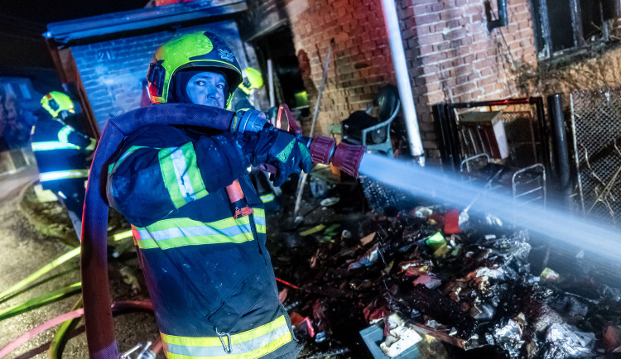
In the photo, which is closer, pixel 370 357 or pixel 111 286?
pixel 370 357

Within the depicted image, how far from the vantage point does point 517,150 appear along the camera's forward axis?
5.07 metres

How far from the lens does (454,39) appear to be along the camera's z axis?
5.18 metres

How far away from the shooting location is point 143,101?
5594 millimetres

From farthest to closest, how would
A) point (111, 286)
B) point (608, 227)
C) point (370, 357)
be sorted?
1. point (111, 286)
2. point (608, 227)
3. point (370, 357)

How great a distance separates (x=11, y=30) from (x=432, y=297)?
19.8 m

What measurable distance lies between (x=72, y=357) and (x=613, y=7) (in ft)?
30.6

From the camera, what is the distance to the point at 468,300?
3248 millimetres

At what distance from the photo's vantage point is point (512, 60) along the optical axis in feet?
18.9

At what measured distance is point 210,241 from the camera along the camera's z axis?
5.60 ft

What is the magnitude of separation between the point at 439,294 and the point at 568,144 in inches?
111

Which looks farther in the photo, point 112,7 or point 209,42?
point 112,7

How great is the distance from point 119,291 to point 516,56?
6.91 meters

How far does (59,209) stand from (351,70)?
793cm

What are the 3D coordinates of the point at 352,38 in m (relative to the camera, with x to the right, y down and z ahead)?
(0.70, -2.36, 6.05)

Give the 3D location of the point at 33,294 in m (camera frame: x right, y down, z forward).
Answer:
(-4.00, 1.67, 5.24)

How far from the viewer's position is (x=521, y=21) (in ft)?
19.1

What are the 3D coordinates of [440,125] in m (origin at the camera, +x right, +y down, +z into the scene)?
(1.83, -0.77, 5.14)

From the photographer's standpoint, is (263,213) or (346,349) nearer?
(263,213)

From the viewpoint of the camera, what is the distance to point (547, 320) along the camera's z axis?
2896 mm

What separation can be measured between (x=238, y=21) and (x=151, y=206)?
9.08 m

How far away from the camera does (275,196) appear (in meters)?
7.10

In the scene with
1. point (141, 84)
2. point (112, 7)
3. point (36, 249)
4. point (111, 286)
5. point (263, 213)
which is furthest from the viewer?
point (112, 7)
